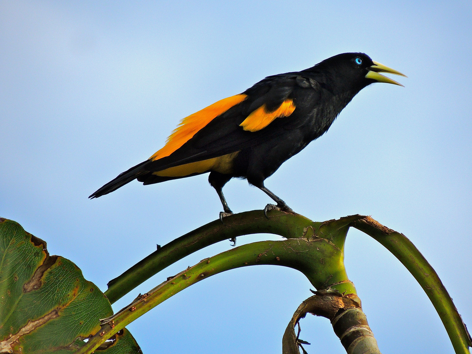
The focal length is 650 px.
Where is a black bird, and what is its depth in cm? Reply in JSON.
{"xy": [259, 128], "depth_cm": 53.0}
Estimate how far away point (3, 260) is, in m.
0.384
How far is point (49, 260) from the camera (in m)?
0.389
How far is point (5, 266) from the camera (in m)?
0.384
